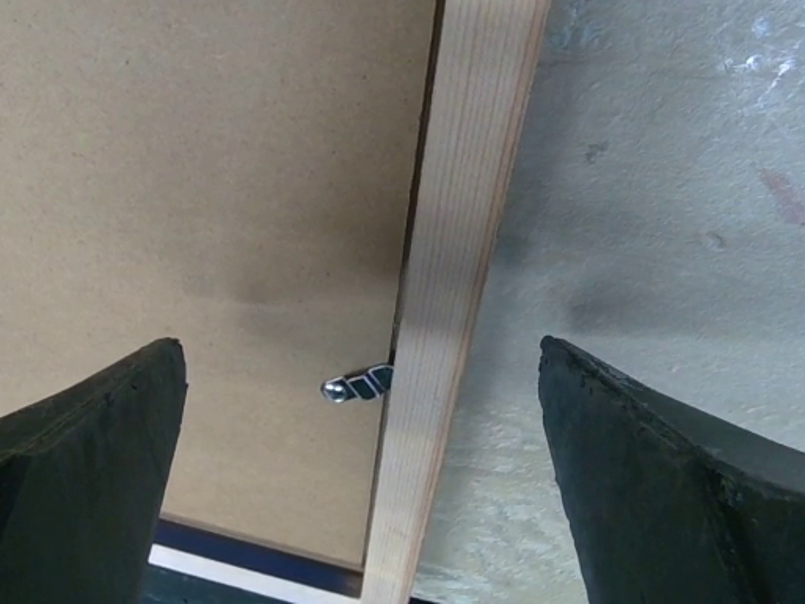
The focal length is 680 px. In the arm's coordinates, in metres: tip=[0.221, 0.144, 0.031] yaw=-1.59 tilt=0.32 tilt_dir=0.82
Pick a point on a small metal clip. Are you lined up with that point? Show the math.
Small metal clip: pixel (363, 385)
Spot straight below the gripper: (377, 308)
Gap right in the picture ≈ -0.003 m
Gap up in the picture ≈ -0.026 m
Picture right, in the arm's axes = (cos(yaw), sin(yaw)) = (cos(-1.59), sin(-1.59)) = (-0.019, -1.000)
Picture up, in the arm's axes = (-sin(yaw), cos(yaw)) = (1.000, -0.019)
Move = gap right × picture right + gap up × picture up = -0.003 × (-0.019, -1.000) + (-0.026) × (1.000, -0.019) = (-0.026, 0.003) m
New position = tip + move = (0.221, 0.144) + (-0.026, 0.003) = (0.195, 0.147) m
Distance to move = √((-0.026)² + 0.003²) = 0.026 m
Lined up (within 0.02 m)? 0.026 ≥ 0.02, so no
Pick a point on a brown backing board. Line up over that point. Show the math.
Brown backing board: pixel (58, 61)
Spot straight below the gripper: (377, 308)
Gap right in the picture ≈ -0.069 m
Gap up in the picture ≈ 0.056 m
Picture right, in the arm's axes = (cos(yaw), sin(yaw)) = (cos(-1.59), sin(-1.59)) = (-0.019, -1.000)
Picture up, in the arm's axes = (-sin(yaw), cos(yaw)) = (1.000, -0.019)
Move = gap right × picture right + gap up × picture up = -0.069 × (-0.019, -1.000) + 0.056 × (1.000, -0.019) = (0.057, 0.068) m
New position = tip + move = (0.221, 0.144) + (0.057, 0.068) = (0.278, 0.212) m
Distance to move = √(0.057² + 0.068²) = 0.089 m
Lined up before moving (within 0.02 m)? 0.089 ≥ 0.02, so no
